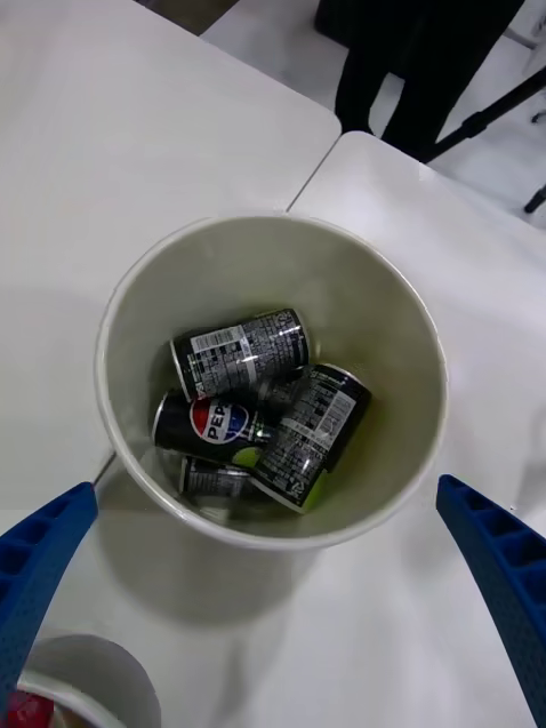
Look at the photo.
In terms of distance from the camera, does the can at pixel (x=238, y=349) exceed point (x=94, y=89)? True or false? false
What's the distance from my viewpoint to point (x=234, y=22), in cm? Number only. 192.4
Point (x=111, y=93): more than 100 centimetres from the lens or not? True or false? false
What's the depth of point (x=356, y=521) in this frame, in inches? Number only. 9.6
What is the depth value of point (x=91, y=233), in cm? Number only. 52.9
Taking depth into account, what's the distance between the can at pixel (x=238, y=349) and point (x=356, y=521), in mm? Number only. 159
